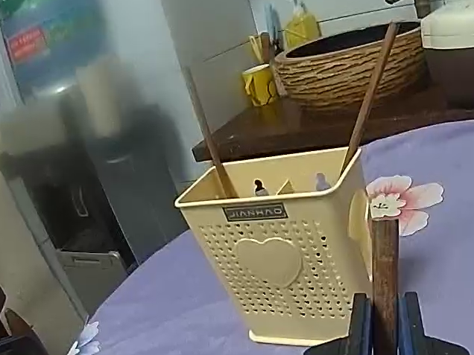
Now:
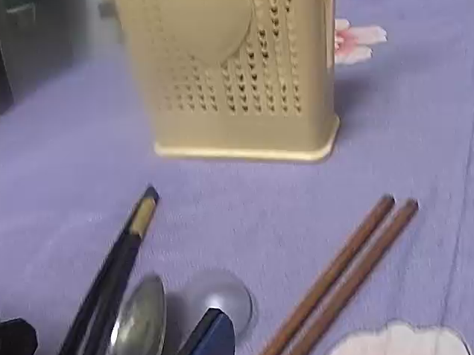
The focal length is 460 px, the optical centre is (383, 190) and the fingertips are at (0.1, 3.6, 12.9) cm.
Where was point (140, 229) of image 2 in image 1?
out of view
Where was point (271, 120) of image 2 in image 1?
[333, 321]
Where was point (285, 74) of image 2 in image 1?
[336, 292]
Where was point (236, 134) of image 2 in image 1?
[309, 329]
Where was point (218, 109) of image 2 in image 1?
[292, 313]
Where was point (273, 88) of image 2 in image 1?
[329, 302]
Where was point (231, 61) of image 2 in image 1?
[294, 285]
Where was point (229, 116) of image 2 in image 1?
[301, 318]
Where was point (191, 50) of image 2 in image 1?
[263, 277]
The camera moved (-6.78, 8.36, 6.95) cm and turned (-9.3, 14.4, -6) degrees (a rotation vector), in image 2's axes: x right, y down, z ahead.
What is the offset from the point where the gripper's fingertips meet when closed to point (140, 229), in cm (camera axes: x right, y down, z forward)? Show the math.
In image 1: out of view, so can't triangulate
Depth by eye ≈ 23.7 cm
Right of the camera ≈ -13.9 cm
Down from the camera ≈ 2.2 cm
From the fingertips = (right, down, depth) - fingertips = (-13.9, 2.2, 23.7) - (0.1, 3.6, 12.9) = (-14.0, -1.4, 10.8) cm
Would the fingertips close on that exact spot? no
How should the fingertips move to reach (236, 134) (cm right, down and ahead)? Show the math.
In image 1: (309, 329)
Lens distortion: too large to triangulate
Depth by eye ≈ 28.9 cm
Right of the camera ≈ -9.6 cm
Down from the camera ≈ -3.7 cm
From the fingertips = (right, down, depth) - fingertips = (-9.6, -3.7, 28.9) - (0.1, 3.6, 12.9) = (-9.7, -7.3, 16.0) cm
Would the fingertips close on that exact spot? no
